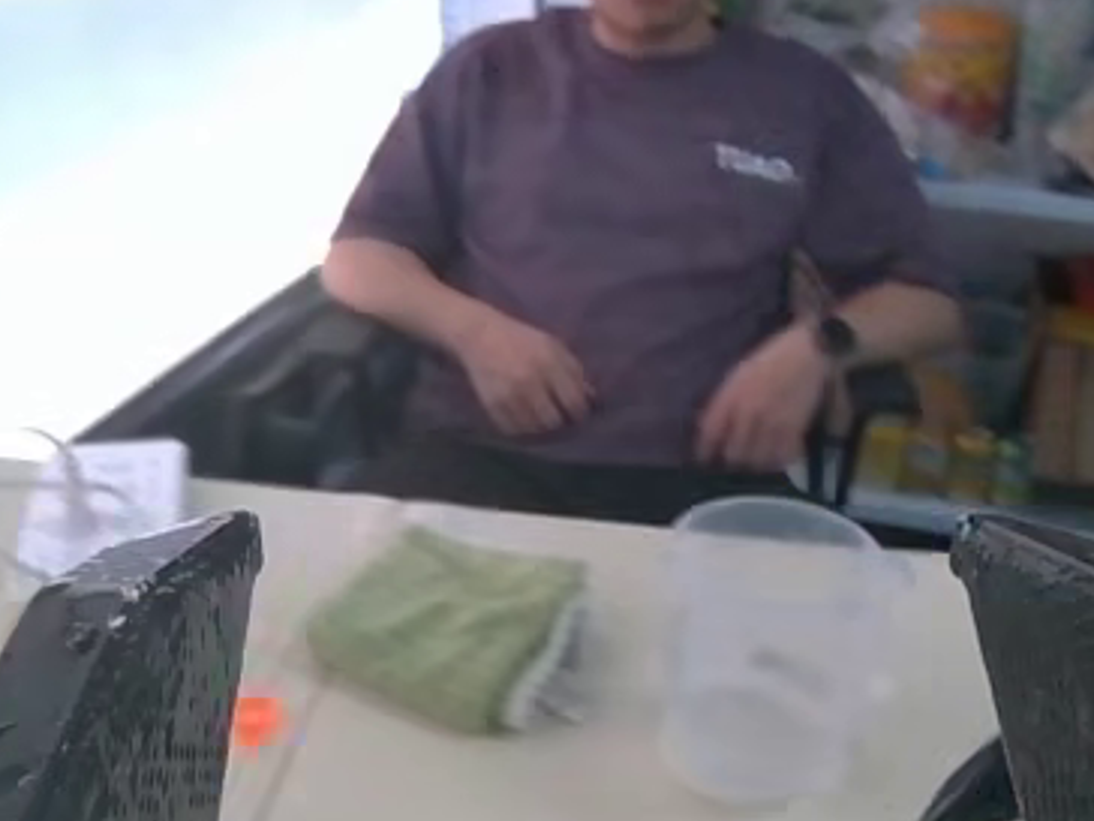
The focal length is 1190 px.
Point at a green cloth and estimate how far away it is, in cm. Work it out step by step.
Location: (449, 624)
Opposite edges: (346, 589), (557, 660)
Size in the image = sqrt((557 - 346)**2 + (660 - 589)**2) = 223 px
Actual size ~ 12.1 cm
Depth = focal length * actual size / size in the image = 1190 * 12.1 / 223 = 64.6 cm
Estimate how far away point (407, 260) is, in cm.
118.1
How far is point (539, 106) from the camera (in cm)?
115.9
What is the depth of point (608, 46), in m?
1.163
